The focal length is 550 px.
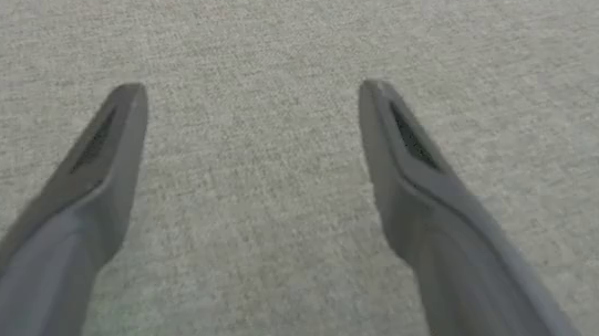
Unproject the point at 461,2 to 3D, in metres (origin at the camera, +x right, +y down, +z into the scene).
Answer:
(0.064, -0.066, 0.218)

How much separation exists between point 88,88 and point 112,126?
0.06 m

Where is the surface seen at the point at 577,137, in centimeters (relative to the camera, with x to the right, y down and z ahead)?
(7.1, -0.8, 15.0)

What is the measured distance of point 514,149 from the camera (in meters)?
0.14

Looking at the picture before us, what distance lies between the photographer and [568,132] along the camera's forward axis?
15.1 centimetres

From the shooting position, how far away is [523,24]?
18.5 cm

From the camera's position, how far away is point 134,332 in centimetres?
11.9

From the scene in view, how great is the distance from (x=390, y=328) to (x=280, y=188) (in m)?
0.04

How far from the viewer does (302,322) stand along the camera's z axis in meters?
0.12

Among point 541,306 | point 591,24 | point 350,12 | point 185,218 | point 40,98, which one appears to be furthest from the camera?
point 350,12

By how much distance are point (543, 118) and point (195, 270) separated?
0.10 metres

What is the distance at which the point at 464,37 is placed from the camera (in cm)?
19.3

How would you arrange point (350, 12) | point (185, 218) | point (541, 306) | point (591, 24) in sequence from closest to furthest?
point (541, 306) → point (185, 218) → point (591, 24) → point (350, 12)

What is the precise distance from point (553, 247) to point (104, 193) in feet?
0.31

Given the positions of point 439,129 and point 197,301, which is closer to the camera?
point 197,301

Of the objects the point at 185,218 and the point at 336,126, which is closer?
the point at 185,218

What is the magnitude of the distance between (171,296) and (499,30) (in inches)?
5.35

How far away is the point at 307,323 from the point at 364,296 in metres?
0.01

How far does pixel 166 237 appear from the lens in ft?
0.44

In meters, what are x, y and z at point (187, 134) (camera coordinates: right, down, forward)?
(-0.033, -0.010, 0.159)

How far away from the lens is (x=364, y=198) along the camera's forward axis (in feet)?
0.49

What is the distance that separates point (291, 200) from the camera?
0.15 m
